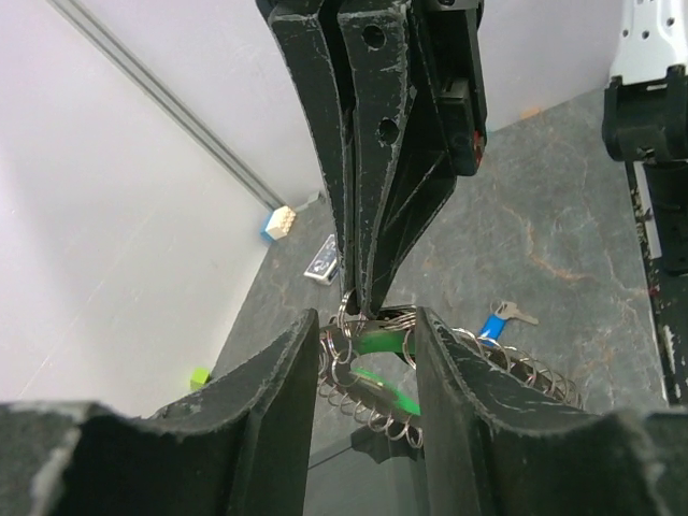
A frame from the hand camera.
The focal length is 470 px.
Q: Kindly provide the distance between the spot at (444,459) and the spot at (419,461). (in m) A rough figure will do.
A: 0.32 metres
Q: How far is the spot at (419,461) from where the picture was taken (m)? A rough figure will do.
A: 0.38 metres
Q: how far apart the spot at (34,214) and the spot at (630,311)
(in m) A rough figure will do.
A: 0.81 metres
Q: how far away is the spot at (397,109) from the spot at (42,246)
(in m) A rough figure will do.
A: 0.74 metres
